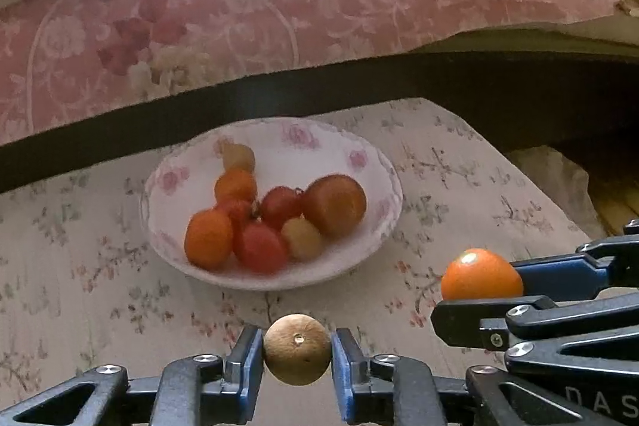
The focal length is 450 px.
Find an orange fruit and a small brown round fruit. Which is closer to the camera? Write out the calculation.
Orange fruit: pixel (480, 275), depth ~ 16.6 cm
Small brown round fruit: pixel (297, 358), depth ~ 14.3 cm
Compare the depths: 14.3 < 16.6
Closer: small brown round fruit
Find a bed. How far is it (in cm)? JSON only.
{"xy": [243, 12], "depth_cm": 36.0}
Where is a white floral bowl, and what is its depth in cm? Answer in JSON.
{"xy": [380, 191], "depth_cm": 31.9}
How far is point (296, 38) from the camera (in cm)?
38.5
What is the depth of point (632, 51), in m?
0.567
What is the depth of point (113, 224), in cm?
33.1
